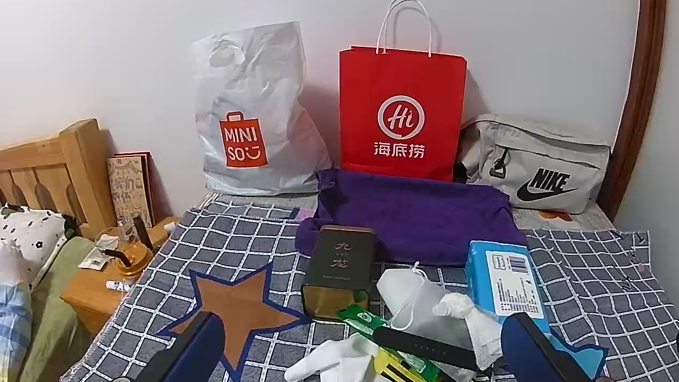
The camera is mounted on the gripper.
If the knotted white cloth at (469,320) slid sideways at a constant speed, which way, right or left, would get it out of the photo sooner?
Right
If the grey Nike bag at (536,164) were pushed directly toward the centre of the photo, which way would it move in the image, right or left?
Left
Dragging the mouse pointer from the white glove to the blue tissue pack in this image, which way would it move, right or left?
Right
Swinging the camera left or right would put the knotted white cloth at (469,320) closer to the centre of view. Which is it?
Right
